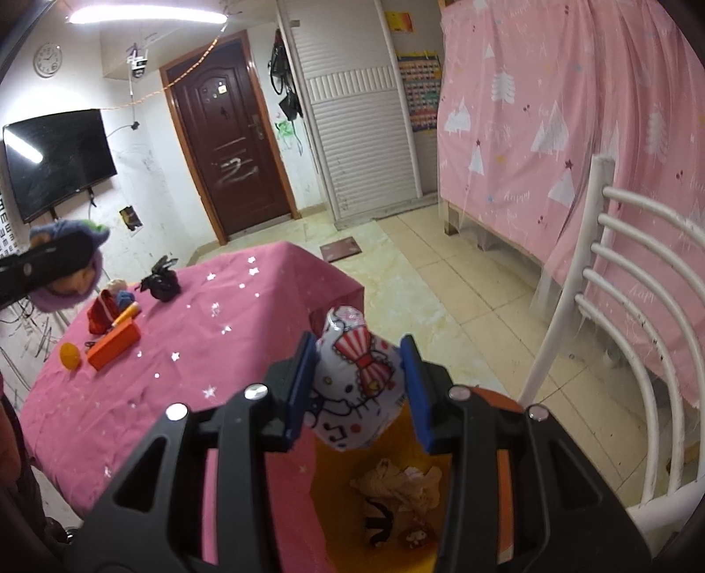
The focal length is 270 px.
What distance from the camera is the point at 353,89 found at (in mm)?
1619

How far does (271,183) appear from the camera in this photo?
2.475 meters

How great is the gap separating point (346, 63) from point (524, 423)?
7.020 feet

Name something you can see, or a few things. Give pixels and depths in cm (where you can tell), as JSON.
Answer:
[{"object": "open yellow trash bin", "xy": [388, 498], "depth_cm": 29.7}, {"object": "white Hello Kitty wrapper", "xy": [353, 388], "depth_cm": 9.7}, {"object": "white chair", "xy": [626, 318]}]

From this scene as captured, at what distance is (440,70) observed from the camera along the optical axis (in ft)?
5.483

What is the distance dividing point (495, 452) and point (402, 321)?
121.4 cm

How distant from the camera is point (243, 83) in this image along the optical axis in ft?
6.171

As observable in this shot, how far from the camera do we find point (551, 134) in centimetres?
74.4

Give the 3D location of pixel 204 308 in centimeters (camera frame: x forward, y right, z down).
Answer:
(27.3, -17.4, 3.5)

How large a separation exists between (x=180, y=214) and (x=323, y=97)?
1.827 metres

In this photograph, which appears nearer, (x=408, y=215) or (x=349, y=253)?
(x=349, y=253)

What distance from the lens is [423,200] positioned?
86.62 inches

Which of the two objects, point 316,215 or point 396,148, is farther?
point 316,215

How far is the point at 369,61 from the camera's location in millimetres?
1518

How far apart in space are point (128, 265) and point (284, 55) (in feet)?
5.966

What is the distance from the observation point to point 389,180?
6.775 feet

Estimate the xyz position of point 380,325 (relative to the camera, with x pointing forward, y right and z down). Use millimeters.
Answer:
(1253, 106, 221)
